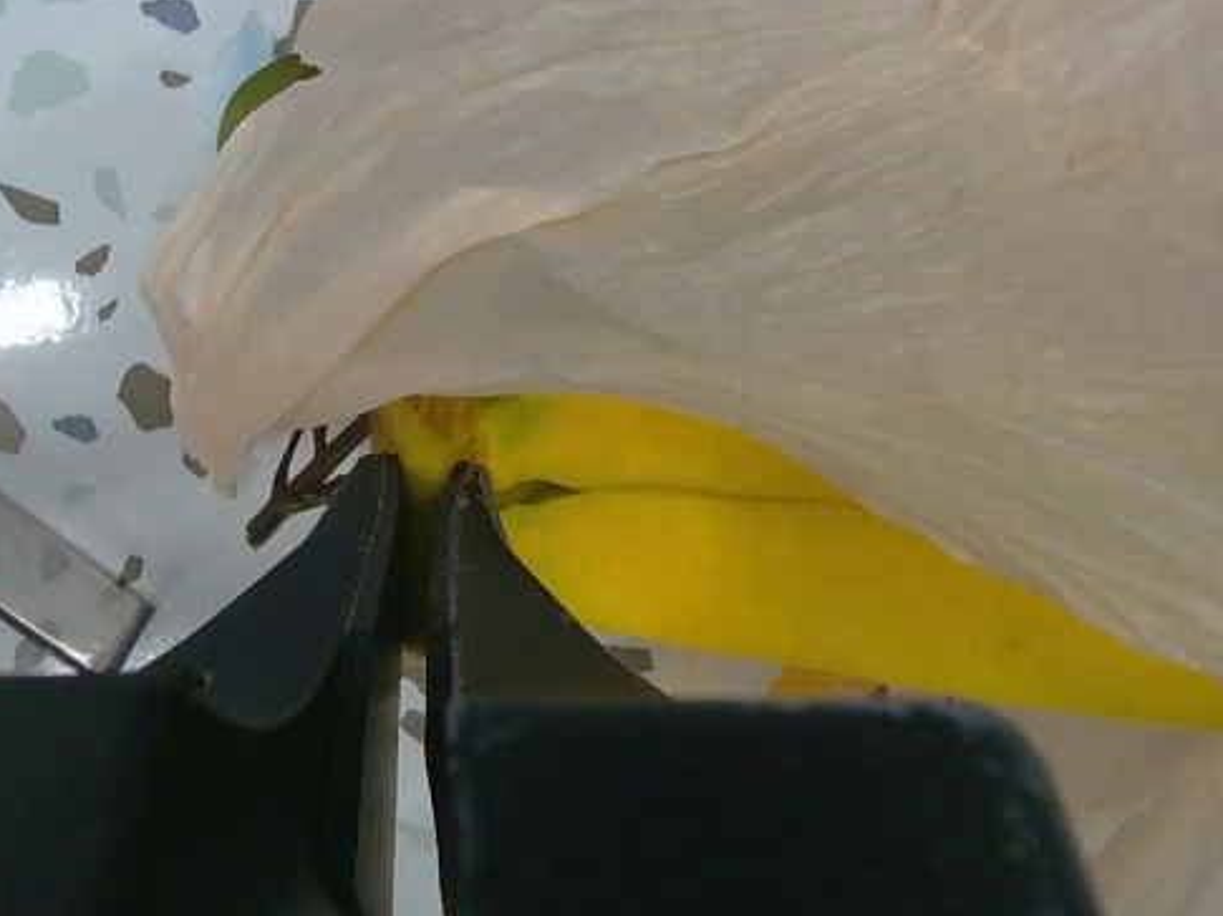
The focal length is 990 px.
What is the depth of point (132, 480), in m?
0.27
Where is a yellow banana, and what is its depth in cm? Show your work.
Location: (788, 566)
Endpoints: (796, 670), (840, 494)
Span in pixels = sqrt((840 - 796)^2 + (670 - 494)^2) = 181 px
Actual span: about 3.7 cm
Distance = focal length * actual span / span in pixels = 990 * 3.7 / 181 = 20.2 cm
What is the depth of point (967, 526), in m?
0.19
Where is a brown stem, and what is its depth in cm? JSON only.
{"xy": [296, 478], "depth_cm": 27.3}
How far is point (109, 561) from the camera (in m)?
0.27
